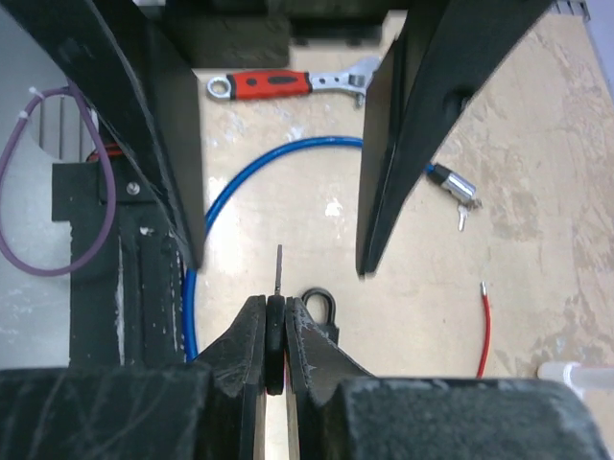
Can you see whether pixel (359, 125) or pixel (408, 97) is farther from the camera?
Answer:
Pixel (359, 125)
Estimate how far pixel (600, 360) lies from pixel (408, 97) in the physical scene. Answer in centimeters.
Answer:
61.1cm
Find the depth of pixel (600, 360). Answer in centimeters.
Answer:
55.7cm
